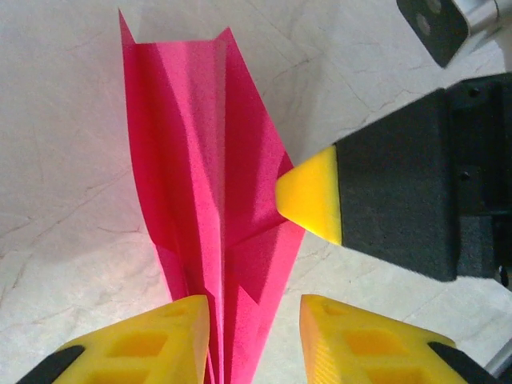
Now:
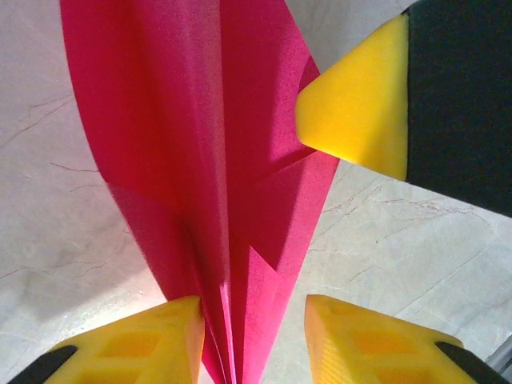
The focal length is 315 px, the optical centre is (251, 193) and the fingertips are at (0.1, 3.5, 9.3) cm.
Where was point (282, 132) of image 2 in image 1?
[265, 202]
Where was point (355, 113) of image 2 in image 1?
[308, 197]
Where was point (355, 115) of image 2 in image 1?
[309, 199]
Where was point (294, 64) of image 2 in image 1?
[273, 157]
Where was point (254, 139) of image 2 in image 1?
[245, 205]
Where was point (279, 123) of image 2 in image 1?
[262, 196]
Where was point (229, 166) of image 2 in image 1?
[226, 225]
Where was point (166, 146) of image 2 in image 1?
[180, 212]
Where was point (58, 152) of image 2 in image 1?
[103, 219]
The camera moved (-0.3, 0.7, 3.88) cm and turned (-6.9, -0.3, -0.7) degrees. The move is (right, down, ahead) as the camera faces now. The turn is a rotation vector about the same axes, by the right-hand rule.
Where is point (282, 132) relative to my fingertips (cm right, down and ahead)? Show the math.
In image 1: (265, 202)
Lens distortion: small
With the camera's turn undone = (265, 202) rotated by (6.9, 0.3, 0.7) degrees = (267, 164)
Parallax in y = 164 − 132 = 32 px
Pixels from centre = 164 − 193 = -29 px
Depth = (focal length × move down − pixels from centre × move ahead) / parallax = (315 × 0.7 − (-29) × 3.88) / 32 = (220.5 − (-112.52)) / 32 = 333.02 / 32 = 10.4 cm
Right of the camera = (x − centre x) × depth / focal length = (282 − 251) × 10.4 / 315 = 1.0 cm
Down from the camera = (y − centre y) × depth / focal length = (132 − 193) × 10.4 / 315 = -2.0 cm
From the fingertips = (right, down, depth) − fingertips = (1.0, -2.0, 10.4) − (0.1, 3.5, 9.3) = (0.9, -5.5, 1.1) cm
Between the fingers? no
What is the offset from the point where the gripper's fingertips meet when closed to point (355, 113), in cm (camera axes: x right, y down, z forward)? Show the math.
In image 1: (308, 197)
Lens distortion: small
With the camera's turn undone = (308, 197) rotated by (6.9, 0.3, 0.7) degrees = (310, 160)
Parallax in y = 160 − 113 = 47 px
Pixels from centre = 160 − 193 = -33 px
Depth = (focal length × move down − pixels from centre × move ahead) / parallax = (315 × 0.7 − (-33) × 3.88) / 47 = (220.5 − (-128.04)) / 47 = 348.54 / 47 = 7.4 cm
Right of the camera = (x − centre x) × depth / focal length = (355 − 251) × 7.4 / 315 = 2.4 cm
Down from the camera = (y − centre y) × depth / focal length = (113 − 193) × 7.4 / 315 = -1.9 cm
From the fingertips = (right, down, depth) − fingertips = (2.4, -1.9, 7.4) − (0.1, 3.5, 9.3) = (2.3, -5.4, -1.9) cm
Between the fingers? no
